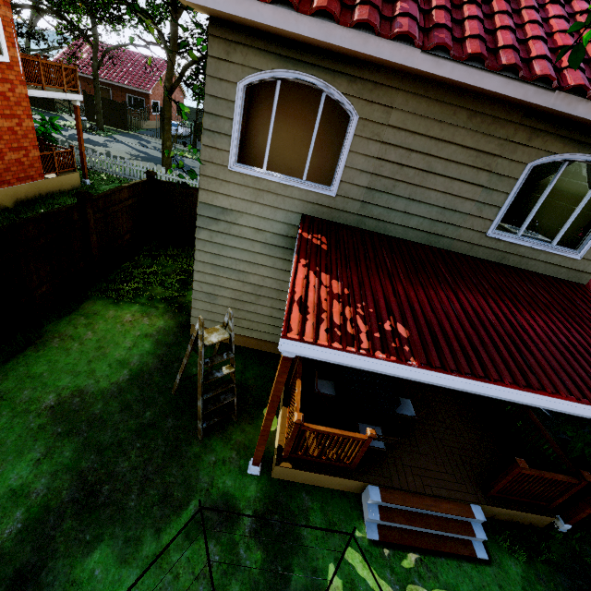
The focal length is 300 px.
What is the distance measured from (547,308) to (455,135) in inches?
129

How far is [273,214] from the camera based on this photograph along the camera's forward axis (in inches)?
225

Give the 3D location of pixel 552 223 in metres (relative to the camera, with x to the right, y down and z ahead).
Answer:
(6.15, -1.71, 7.07)

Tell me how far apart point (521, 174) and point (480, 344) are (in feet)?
11.1

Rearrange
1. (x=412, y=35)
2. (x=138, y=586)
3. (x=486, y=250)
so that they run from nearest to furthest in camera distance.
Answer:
(x=138, y=586)
(x=412, y=35)
(x=486, y=250)

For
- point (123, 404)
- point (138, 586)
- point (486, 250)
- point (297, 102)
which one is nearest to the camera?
point (138, 586)

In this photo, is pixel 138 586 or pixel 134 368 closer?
pixel 138 586

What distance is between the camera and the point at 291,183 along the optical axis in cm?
540

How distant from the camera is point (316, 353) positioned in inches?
128

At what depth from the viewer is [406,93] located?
4.63 m

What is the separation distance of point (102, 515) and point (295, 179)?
19.5 ft

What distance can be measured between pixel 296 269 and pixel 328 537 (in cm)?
405

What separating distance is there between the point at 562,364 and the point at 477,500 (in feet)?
9.58

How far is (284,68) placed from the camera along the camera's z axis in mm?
4551

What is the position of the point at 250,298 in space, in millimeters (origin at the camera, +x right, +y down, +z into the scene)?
(-1018, 73, 6715)

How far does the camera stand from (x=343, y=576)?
13.4 ft

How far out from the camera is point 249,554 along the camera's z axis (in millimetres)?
4062

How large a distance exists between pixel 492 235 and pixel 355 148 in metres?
3.13

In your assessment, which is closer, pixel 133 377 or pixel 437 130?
pixel 437 130

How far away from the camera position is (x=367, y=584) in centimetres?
408

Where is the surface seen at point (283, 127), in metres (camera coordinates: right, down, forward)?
(-0.32, -4.31, 7.60)

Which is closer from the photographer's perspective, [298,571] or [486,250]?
[298,571]

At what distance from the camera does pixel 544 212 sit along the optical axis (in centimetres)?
738
